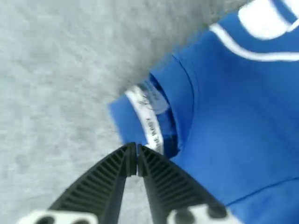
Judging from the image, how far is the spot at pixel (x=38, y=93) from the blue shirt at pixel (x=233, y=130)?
17.1 cm

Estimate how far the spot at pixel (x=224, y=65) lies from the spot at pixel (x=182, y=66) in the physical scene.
3.1 cm

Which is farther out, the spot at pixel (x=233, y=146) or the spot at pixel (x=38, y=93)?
the spot at pixel (x=38, y=93)

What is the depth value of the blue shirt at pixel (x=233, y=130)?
15.9 cm

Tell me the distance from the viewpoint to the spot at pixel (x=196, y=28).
16.3 cm

